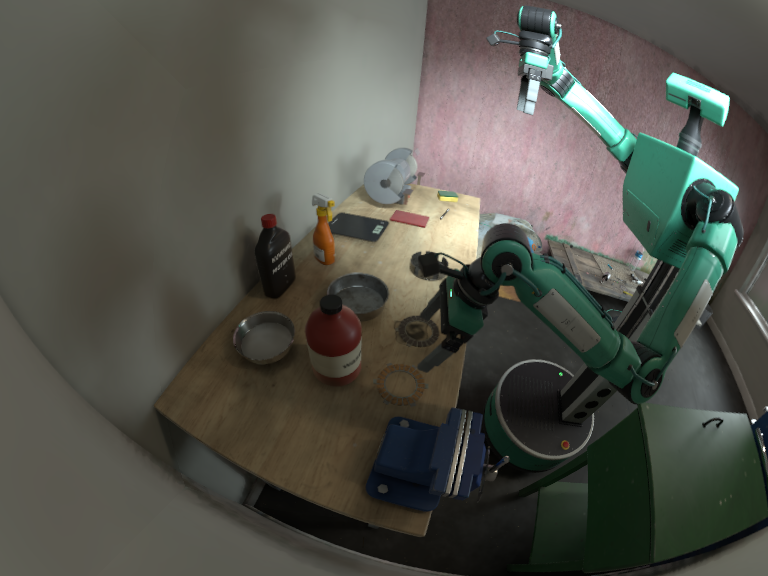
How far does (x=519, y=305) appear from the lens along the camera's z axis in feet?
7.09

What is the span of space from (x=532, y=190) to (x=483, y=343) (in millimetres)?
1528

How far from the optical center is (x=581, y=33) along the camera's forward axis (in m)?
1.33

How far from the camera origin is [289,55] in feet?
2.02

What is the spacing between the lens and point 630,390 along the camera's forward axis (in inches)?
14.34

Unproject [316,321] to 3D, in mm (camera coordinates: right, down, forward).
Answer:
(-121, 60, 515)

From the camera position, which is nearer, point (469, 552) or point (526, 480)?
point (469, 552)

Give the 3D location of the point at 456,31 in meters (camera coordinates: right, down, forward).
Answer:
(0.591, -2.090, 1.703)

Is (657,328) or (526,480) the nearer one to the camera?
(657,328)

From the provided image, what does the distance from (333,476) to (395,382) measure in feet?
0.79

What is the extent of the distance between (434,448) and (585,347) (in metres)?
0.28

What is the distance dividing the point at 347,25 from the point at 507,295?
2.12 metres

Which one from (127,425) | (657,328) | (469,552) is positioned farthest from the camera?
(469,552)

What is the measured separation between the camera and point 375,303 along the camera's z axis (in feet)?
2.61

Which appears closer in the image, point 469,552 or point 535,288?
point 535,288

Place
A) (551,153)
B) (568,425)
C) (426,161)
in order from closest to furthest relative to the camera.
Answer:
1. (568,425)
2. (551,153)
3. (426,161)

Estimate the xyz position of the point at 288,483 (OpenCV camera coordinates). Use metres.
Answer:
(-0.168, 0.345, 0.421)

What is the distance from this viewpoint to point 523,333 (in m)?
1.93

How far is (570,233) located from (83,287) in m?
3.21

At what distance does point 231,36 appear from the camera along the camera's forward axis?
1.353ft

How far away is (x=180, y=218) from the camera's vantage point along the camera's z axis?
49.4 cm

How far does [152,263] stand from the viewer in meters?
0.45

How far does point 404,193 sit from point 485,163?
5.326 ft
